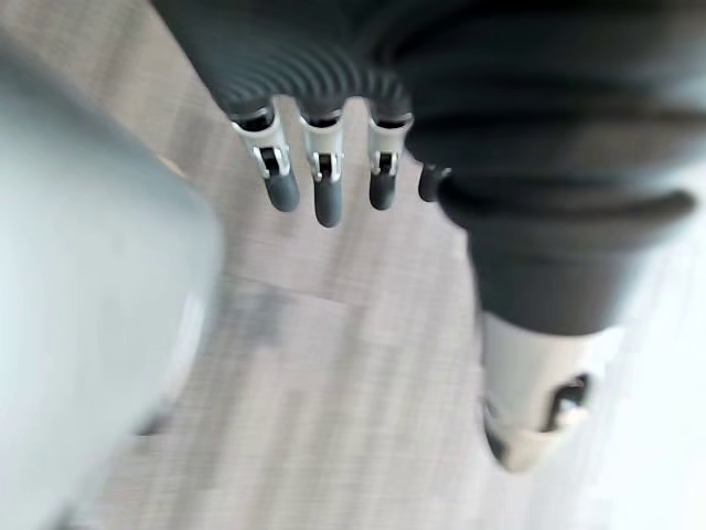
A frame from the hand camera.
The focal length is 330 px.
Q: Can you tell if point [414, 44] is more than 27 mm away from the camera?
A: yes
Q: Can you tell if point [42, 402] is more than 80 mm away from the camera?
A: yes
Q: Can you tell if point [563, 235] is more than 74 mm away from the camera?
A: no
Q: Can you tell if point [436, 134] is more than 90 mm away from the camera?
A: no
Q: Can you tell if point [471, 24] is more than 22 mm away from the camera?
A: yes
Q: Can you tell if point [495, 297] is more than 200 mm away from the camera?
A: no
